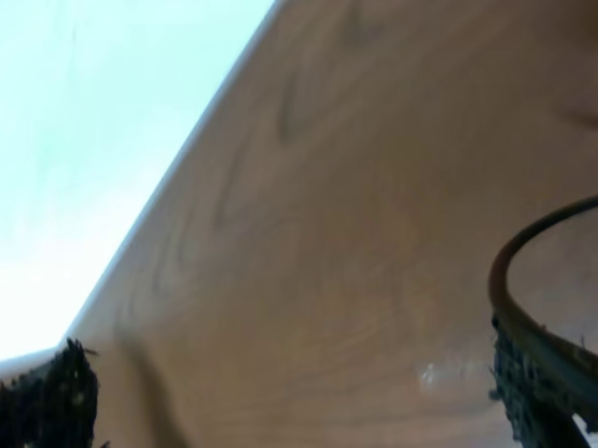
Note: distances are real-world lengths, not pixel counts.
How far from the spot at column 441, row 136 is the spot at column 138, row 382? Round it.
Answer:
Approx. 23 inches
How much deeper does the spot at column 441, row 136 sit in the image than the spot at column 9, row 416? Round it.
Answer:
Approx. 7 inches
From where this photo was taken, how far away is the spot at column 138, row 382? Round it.
Answer:
Approx. 25 inches
Depth ordering question: the spot at column 170, row 60 in front of the spot at column 177, row 168 relative to the camera? Write 1 for yes and 0 for no.
Answer:
1
Checking: how far is the spot at column 582, row 133 from my camera right now? Round it.
Answer:
Approx. 8 inches
Say the depth of the spot at column 224, row 398. Round it.
Answer:
Approx. 18 inches
What's the straight distance from the spot at column 224, row 398 over to the spot at column 170, row 60? Round it.
Answer:
Approx. 14 inches
